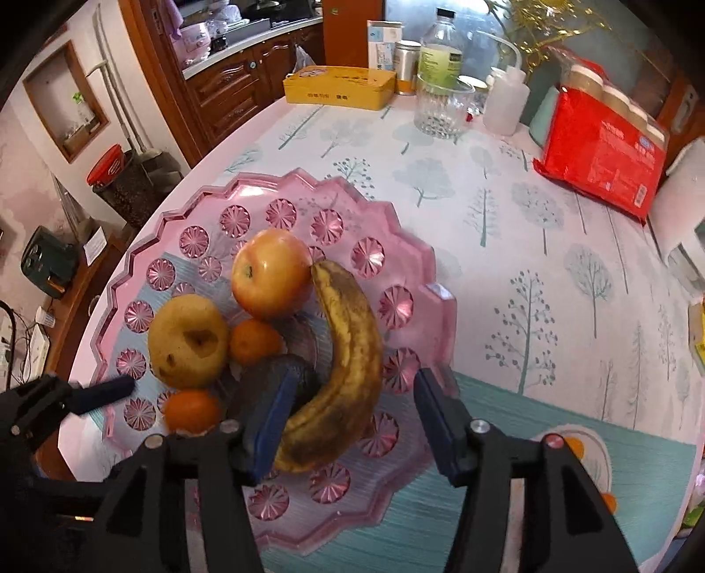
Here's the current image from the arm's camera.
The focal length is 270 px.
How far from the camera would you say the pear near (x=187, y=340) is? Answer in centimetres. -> 15.7
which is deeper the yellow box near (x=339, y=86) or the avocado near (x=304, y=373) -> yellow box
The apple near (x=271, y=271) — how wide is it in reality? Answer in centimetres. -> 6.2
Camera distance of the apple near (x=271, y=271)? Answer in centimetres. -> 16.4
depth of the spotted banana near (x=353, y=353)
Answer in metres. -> 0.151
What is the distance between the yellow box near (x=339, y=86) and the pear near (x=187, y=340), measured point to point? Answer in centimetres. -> 42.5
